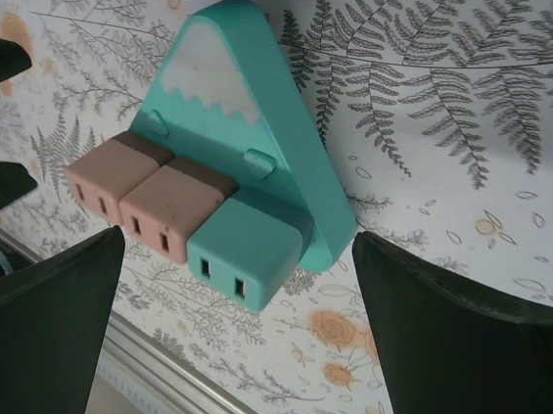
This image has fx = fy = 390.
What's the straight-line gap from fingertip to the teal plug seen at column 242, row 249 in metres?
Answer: 0.011 m
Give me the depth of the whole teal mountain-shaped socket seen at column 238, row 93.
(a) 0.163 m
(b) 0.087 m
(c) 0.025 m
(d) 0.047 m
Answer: a
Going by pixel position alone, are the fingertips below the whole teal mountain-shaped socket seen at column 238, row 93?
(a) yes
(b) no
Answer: a
